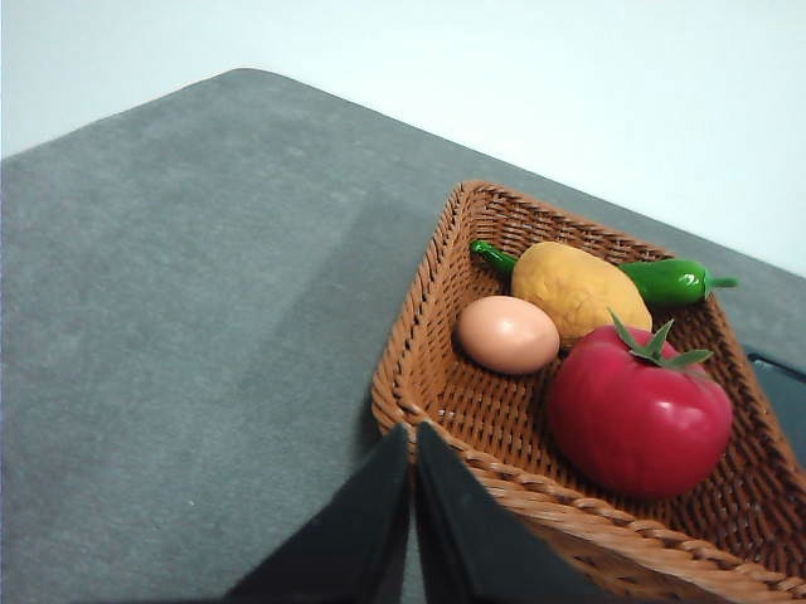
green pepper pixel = column 668, row 281
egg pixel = column 509, row 332
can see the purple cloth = No.
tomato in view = Yes.
